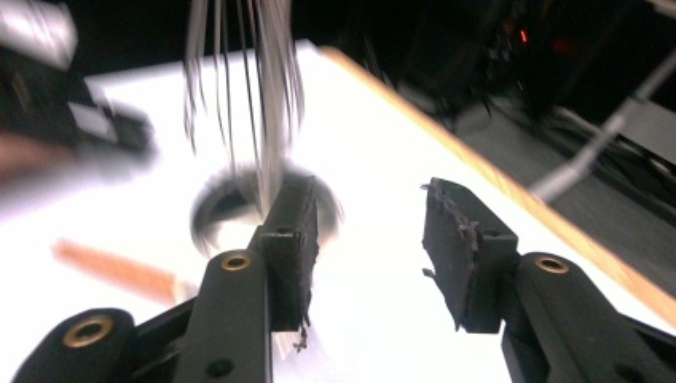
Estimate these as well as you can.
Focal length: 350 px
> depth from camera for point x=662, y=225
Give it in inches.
55.3 inches
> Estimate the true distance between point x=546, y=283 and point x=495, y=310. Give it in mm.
18 millimetres
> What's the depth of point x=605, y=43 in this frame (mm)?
1224 millimetres
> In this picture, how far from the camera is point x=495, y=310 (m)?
0.076 metres
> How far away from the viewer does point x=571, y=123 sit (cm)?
178.9 centimetres
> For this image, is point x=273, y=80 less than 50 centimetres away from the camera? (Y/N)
Y
